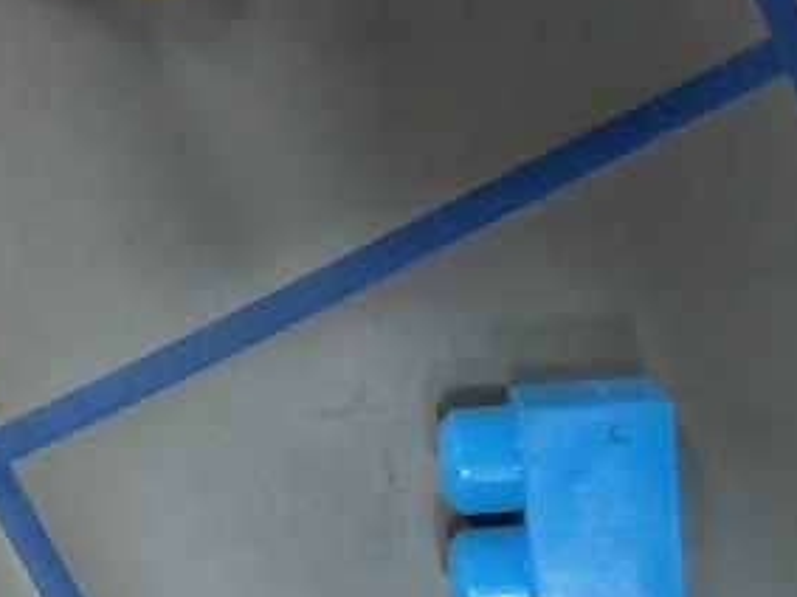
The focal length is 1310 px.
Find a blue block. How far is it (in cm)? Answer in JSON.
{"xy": [575, 595], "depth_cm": 32.5}
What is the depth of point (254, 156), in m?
0.339
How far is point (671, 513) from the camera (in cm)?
32.2
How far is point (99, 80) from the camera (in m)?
0.335
